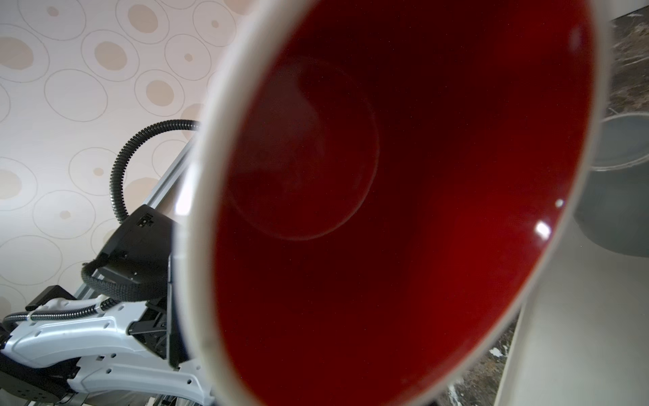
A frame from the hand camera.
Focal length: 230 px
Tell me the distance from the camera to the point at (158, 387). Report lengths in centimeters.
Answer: 30.1 cm.
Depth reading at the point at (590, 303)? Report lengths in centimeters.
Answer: 20.8 cm.
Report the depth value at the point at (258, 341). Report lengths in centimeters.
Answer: 6.2 cm.
